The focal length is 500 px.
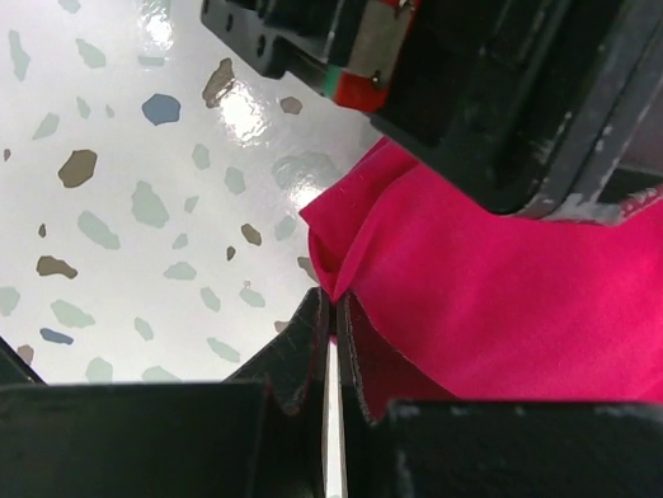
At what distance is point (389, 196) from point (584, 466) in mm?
120

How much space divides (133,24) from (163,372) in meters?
0.147

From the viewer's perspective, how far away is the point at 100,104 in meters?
0.198

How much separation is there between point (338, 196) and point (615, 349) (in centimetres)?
10.4

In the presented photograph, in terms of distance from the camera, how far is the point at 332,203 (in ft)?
0.491

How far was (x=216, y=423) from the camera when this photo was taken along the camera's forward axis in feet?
0.106

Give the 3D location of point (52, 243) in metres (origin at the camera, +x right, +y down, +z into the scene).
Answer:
(-0.121, -0.003, 0.218)

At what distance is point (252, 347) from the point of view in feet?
0.715

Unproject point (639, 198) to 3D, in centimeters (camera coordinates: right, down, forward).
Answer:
(5.0, -0.8, 7.9)

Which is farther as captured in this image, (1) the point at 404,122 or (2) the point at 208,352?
(2) the point at 208,352

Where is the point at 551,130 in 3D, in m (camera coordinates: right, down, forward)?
(0.024, -0.013, 0.053)

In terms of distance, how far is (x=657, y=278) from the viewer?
0.511 ft

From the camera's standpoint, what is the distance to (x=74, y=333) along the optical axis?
0.750 feet

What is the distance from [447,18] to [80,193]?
0.622ft

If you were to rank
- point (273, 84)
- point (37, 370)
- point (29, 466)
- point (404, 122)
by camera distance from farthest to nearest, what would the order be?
1. point (37, 370)
2. point (273, 84)
3. point (404, 122)
4. point (29, 466)

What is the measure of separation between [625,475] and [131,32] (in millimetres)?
208

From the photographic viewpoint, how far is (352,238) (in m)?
0.152

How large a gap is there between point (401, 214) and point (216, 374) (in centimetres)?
12.3

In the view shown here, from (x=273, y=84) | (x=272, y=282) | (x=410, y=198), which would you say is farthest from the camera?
(x=272, y=282)

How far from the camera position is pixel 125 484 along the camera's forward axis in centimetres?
3.0

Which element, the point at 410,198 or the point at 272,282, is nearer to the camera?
the point at 410,198

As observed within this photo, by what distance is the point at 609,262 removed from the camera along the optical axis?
0.155 meters

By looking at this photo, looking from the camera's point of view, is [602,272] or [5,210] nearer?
[602,272]
